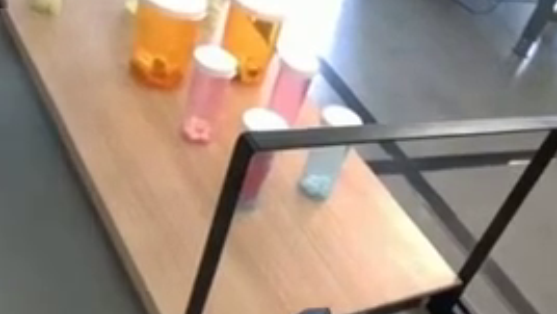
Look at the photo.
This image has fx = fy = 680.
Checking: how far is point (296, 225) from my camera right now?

It's about 0.439 metres away.

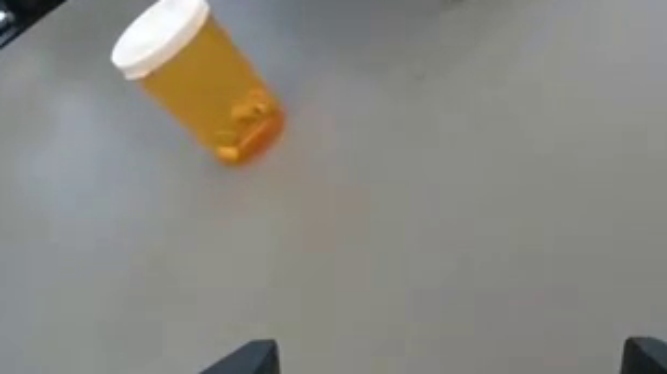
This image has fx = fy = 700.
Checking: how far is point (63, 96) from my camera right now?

It's about 0.510 metres away.

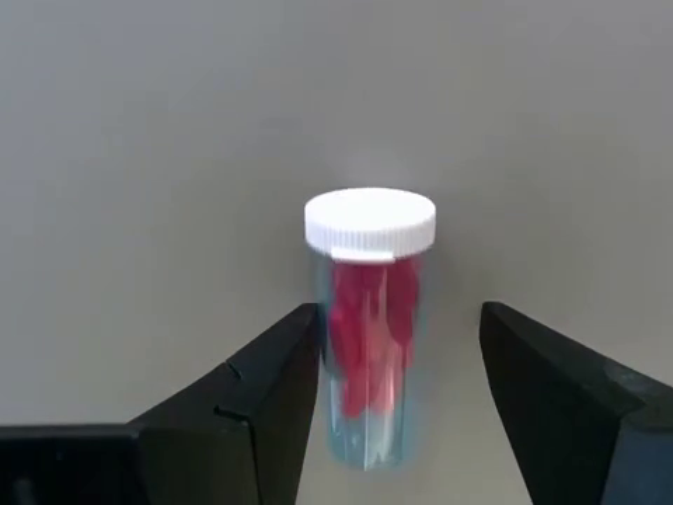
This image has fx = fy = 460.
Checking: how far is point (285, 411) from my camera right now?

It's about 0.078 metres away.

